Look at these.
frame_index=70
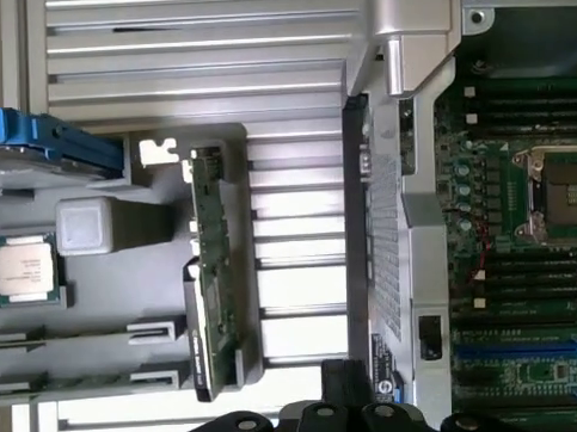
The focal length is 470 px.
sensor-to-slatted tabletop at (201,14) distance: 38.4 cm
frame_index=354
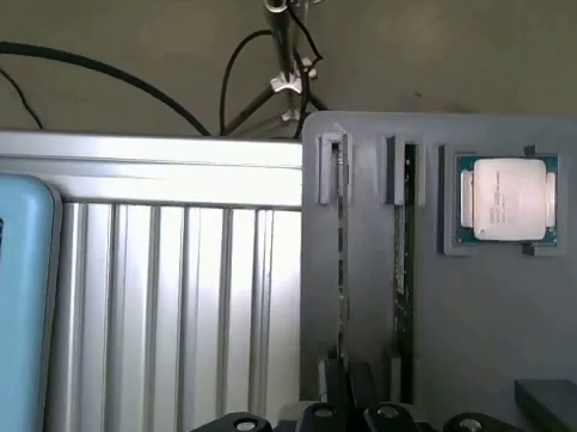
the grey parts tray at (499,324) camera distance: 25.1 cm
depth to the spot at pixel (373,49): 108.4 cm
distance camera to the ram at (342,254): 25.1 cm
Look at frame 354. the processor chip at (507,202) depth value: 23.5 cm
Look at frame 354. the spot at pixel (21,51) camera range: 32.6 cm
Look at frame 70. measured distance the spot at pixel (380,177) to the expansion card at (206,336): 14.7 cm
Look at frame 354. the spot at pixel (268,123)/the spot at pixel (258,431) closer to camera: the spot at pixel (258,431)
